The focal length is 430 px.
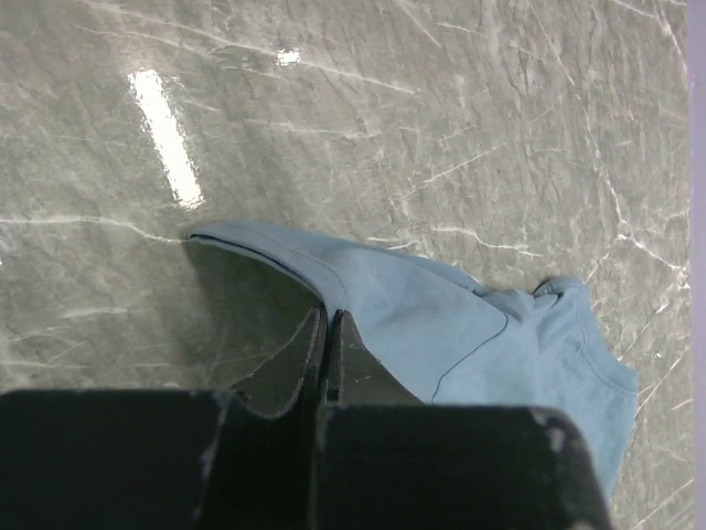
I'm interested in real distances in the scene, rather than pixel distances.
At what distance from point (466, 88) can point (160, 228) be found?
229mm

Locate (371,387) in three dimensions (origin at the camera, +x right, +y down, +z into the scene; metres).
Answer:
(0.004, 0.023, 0.082)

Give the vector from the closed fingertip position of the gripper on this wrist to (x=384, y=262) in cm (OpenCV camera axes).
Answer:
(2.7, -2.1, 13.1)

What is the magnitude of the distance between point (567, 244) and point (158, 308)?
0.352 m

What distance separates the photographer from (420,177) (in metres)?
0.300

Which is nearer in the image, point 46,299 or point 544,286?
point 46,299

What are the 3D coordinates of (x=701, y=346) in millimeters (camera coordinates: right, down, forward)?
(471, 105, 576)

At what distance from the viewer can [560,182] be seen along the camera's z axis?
0.382 metres

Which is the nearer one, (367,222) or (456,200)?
(367,222)

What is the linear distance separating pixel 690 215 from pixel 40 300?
0.651m

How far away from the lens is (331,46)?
0.252 metres

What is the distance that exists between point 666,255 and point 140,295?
56.3 centimetres

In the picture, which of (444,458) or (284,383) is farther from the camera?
(284,383)

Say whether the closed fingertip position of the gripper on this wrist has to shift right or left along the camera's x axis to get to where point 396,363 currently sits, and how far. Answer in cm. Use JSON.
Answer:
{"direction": "right", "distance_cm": 3.7}

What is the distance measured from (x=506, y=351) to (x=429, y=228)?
0.126 meters

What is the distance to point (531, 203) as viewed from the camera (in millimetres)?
364

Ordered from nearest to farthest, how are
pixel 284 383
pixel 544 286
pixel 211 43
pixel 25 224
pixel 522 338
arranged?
1. pixel 284 383
2. pixel 25 224
3. pixel 211 43
4. pixel 522 338
5. pixel 544 286

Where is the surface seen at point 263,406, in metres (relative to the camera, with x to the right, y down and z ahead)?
(-0.014, 0.023, 0.070)

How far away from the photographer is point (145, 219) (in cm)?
21.4

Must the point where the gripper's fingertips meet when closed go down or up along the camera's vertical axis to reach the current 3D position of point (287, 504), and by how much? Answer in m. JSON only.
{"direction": "down", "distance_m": 0.018}

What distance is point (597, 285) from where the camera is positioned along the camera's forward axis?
437 millimetres

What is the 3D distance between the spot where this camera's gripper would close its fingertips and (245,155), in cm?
12.8

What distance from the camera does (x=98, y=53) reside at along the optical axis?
7.65 inches

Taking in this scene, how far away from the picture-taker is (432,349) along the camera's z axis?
313mm

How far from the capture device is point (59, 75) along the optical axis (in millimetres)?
188

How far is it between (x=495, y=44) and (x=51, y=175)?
30.1 cm

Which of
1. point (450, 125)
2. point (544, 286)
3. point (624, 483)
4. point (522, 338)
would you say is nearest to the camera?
point (450, 125)
